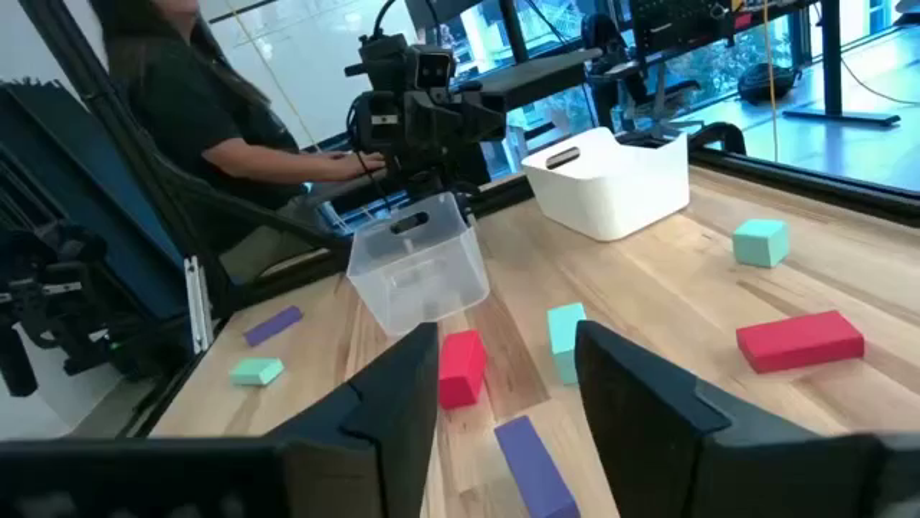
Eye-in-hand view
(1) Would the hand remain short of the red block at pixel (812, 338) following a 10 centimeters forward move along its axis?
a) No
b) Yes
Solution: b
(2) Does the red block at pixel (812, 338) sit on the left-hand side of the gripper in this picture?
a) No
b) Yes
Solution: a
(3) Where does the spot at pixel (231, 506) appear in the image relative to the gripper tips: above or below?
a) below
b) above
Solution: a
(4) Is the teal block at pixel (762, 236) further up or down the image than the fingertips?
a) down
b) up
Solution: b
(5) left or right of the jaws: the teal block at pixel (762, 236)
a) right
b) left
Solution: a
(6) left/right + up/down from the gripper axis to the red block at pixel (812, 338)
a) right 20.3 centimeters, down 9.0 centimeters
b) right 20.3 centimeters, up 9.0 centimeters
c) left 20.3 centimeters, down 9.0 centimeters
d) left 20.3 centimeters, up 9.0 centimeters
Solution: a
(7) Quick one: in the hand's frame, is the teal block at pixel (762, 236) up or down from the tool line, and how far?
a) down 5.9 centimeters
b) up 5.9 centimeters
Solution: a
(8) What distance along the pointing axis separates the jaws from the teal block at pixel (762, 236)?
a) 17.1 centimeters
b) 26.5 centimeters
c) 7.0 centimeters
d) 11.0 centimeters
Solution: b
